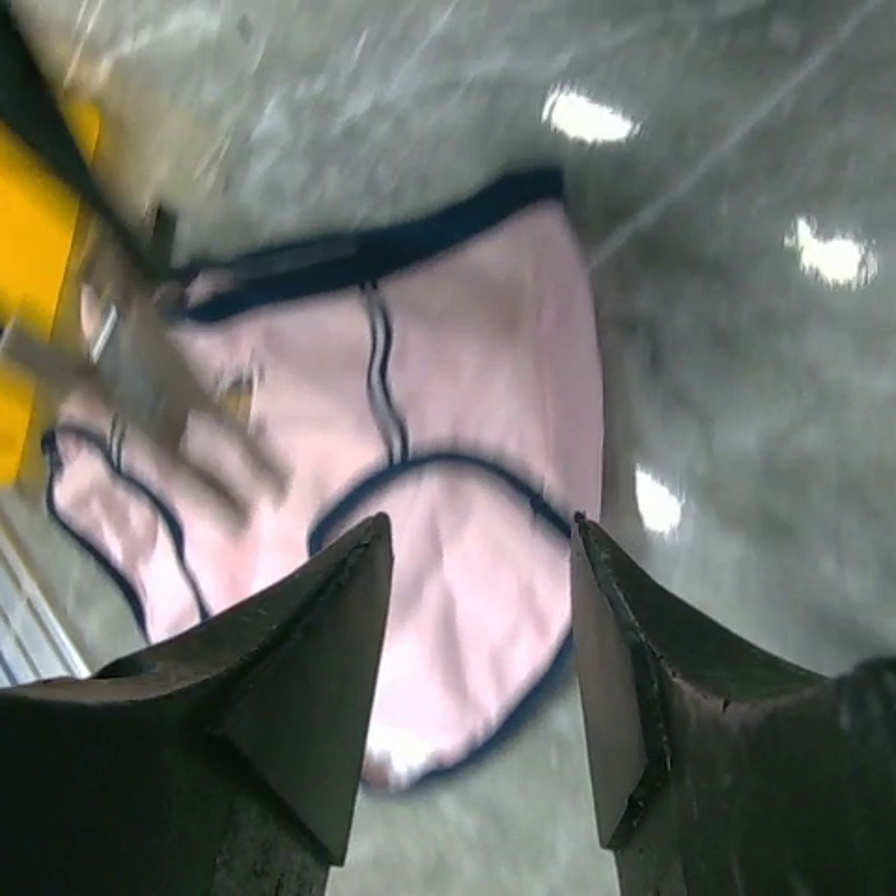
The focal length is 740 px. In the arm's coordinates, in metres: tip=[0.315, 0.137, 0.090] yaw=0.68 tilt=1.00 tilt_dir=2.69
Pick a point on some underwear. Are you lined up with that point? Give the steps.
Underwear: at (471, 411)
Spot straight below the gripper: (638, 505)
Error right in the picture ≈ -0.060 m
Error up in the picture ≈ 0.028 m
Picture right, in the arm's axes = (cos(yaw), sin(yaw)) = (cos(0.68), sin(0.68)) = (0.778, 0.629)
Picture up, in the arm's axes = (-sin(yaw), cos(yaw)) = (-0.629, 0.778)
Move = error right * picture right + error up * picture up = -0.060 * (0.778, 0.629) + 0.028 * (-0.629, 0.778) = (-0.064, -0.016) m
Goal = tip + move = (0.315, 0.137) + (-0.064, -0.016) = (0.251, 0.121) m
Distance to move = sqrt((-0.064)^2 + (-0.016)^2) = 0.066 m
Lined up (within 0.02 m)? 0.066 >= 0.02, so no
